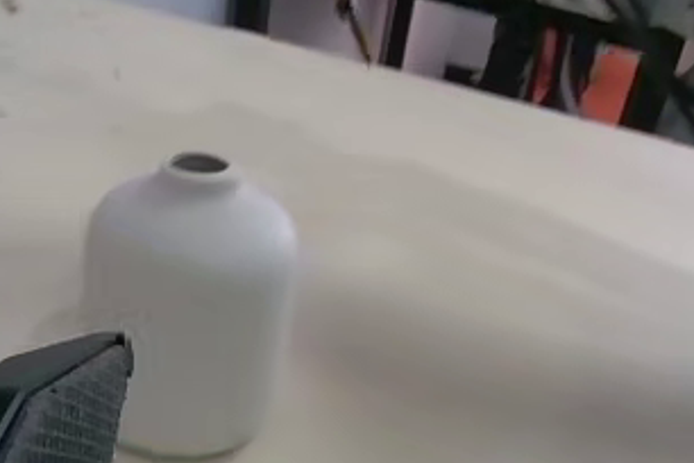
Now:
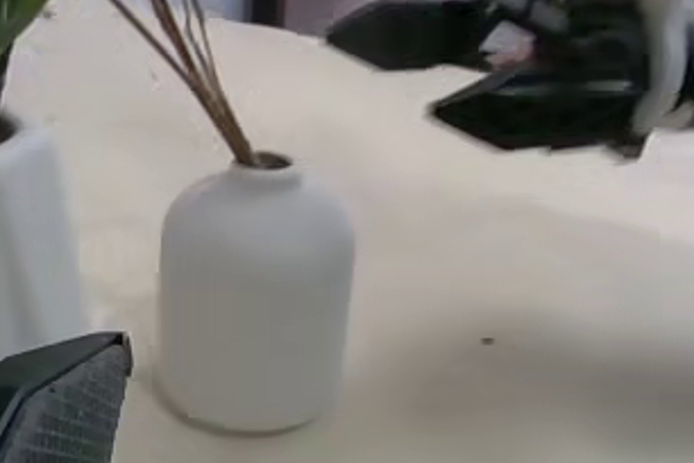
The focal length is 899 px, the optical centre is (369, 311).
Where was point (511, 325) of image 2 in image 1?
[468, 349]
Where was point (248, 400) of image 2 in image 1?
[173, 423]
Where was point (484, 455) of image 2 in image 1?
out of view
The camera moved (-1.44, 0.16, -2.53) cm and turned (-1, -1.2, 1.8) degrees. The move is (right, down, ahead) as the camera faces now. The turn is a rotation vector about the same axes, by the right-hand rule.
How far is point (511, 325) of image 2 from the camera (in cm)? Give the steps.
In image 1: (468, 349)
Lens distortion: small
With the camera's turn undone = (468, 349) rotated by (1, 1.2, -1.8) degrees = (488, 330)
Disparity in x = 488 - 511 = -23 px
Pixels from centre = 488 - 369 = 119 px
Depth = (focal length × move right - pixels from centre × move ahead) / disparity = (899 × (-1.44) - 119 × (-2.53)) / (-23) = (-1294.56 - (-301.07)) / (-23) = -993.49 / (-23) = 43.2 cm
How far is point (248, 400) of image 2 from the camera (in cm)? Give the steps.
In image 1: (173, 423)
Lens distortion: small
With the camera's turn undone = (173, 423) rotated by (1, 1.2, -1.8) degrees = (196, 412)
Disparity in x = 196 - 248 = -52 px
Pixels from centre = 196 - 369 = -173 px
Depth = (focal length × move right - pixels from centre × move ahead) / disparity = (899 × (-1.44) - (-173) × (-2.53)) / (-52) = (-1294.56 - 437.69) / (-52) = -1732.25 / (-52) = 33.3 cm
